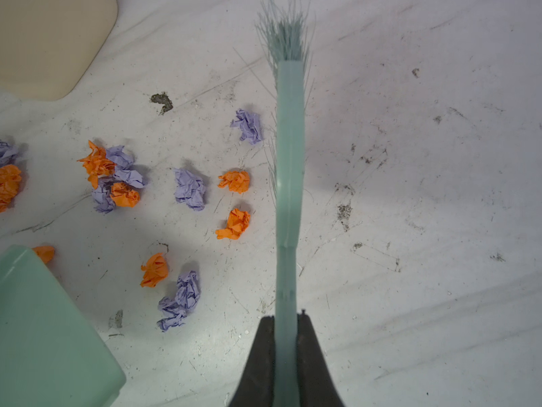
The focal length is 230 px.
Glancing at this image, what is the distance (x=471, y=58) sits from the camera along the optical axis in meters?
0.239

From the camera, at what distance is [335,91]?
0.259 meters

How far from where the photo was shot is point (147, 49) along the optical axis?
0.299 metres

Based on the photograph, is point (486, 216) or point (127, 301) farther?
point (127, 301)

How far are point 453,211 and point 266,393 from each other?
257mm

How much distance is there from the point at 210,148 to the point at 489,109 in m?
0.312

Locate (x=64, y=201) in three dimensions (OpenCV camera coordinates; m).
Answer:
(-0.255, -0.002, 0.298)

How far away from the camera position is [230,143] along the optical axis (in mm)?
272

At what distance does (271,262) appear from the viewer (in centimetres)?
25.4

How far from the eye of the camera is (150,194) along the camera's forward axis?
28.2 centimetres

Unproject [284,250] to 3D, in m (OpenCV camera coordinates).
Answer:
(0.006, 0.017, 0.090)

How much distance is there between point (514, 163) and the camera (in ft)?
0.736

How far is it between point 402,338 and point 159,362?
26.0cm

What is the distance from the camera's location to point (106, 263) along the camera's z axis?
28.3 centimetres

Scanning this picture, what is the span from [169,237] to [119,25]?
27.4cm

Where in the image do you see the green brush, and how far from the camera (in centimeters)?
(289, 158), 7.8 centimeters
